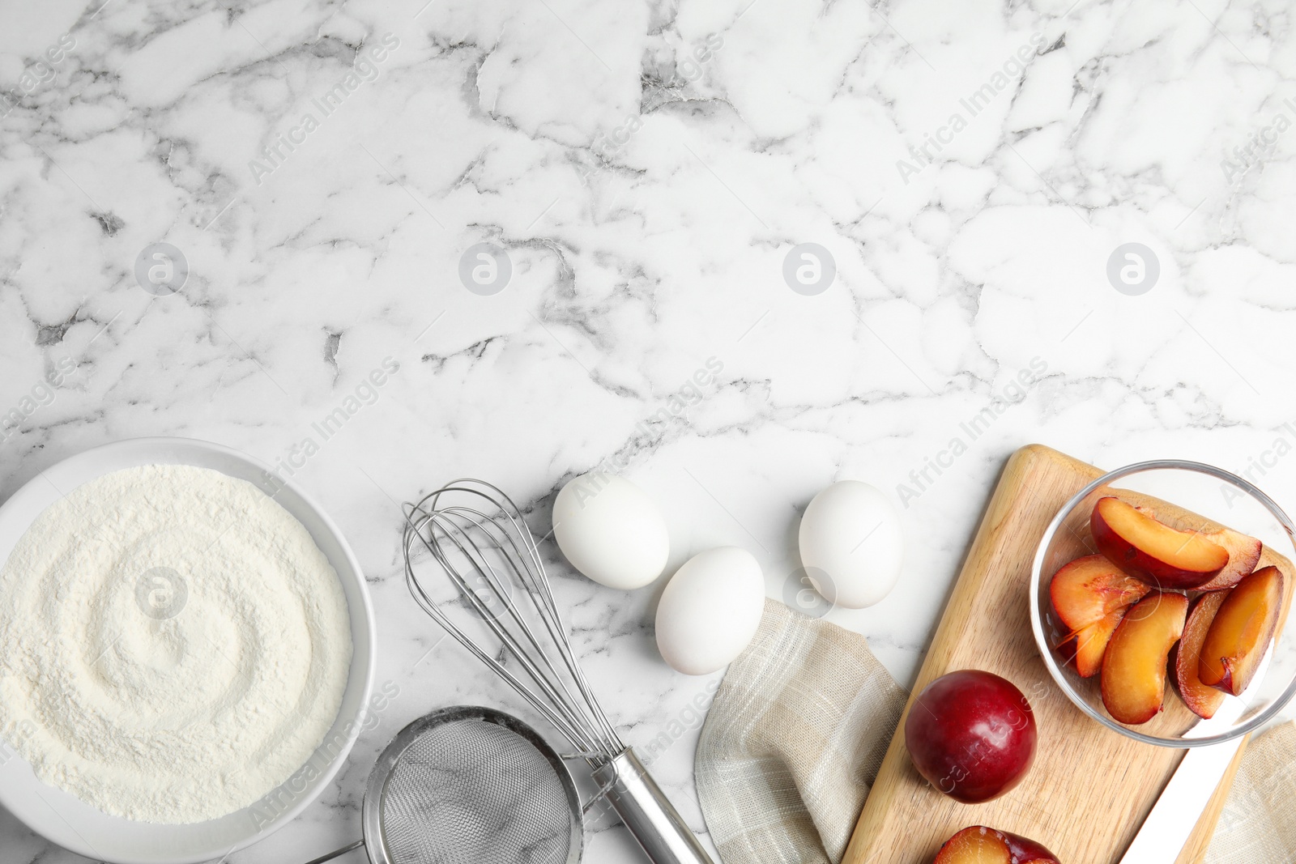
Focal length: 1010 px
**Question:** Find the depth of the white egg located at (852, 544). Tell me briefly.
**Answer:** The z-distance from the camera to the white egg located at (852, 544) is 43.8 centimeters.

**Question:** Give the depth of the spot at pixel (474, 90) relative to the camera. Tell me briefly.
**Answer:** In this image, the depth of the spot at pixel (474, 90) is roughly 47.1 centimeters.

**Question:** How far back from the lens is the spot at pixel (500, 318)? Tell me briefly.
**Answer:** The distance from the camera to the spot at pixel (500, 318) is 47.0 centimeters.

